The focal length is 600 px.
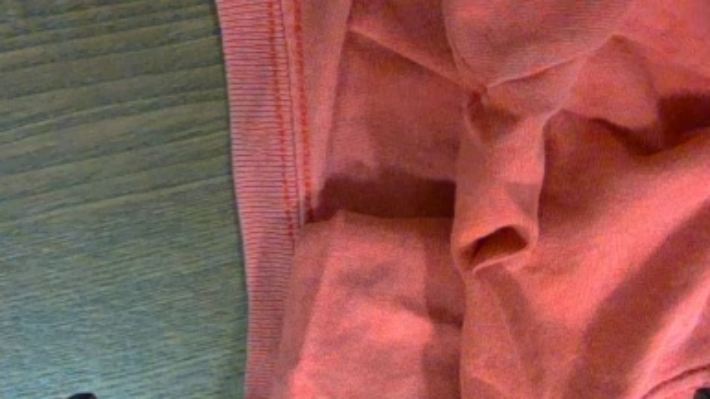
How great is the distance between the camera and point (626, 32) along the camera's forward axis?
15.2 centimetres

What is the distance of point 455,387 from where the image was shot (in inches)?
6.82

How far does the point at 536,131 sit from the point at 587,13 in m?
0.030

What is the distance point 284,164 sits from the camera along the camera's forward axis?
167 mm

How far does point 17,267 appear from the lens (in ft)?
0.567

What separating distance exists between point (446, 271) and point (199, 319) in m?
0.075

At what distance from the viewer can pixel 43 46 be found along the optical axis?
15.9 centimetres

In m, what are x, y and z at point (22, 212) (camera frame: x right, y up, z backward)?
(-0.090, -0.004, -0.169)

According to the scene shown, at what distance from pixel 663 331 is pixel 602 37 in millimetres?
85

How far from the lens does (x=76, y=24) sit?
0.159m

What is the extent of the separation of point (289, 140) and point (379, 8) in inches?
1.68

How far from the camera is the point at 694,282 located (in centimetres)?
16.3

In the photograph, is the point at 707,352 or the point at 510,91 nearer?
the point at 510,91

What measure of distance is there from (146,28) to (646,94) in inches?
5.35

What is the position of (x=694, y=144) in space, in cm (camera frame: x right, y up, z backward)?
(9.4, 1.5, -15.9)

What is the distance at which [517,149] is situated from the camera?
0.143 meters

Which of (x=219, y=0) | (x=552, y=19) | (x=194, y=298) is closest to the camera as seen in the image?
(x=552, y=19)

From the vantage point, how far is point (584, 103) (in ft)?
0.530

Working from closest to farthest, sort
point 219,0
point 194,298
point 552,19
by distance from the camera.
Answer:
point 552,19 → point 219,0 → point 194,298

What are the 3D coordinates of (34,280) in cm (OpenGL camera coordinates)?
(-9.0, -2.3, -17.4)

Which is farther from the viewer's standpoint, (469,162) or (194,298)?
(194,298)

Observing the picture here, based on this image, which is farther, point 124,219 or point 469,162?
point 124,219

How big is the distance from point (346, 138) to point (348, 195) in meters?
0.016
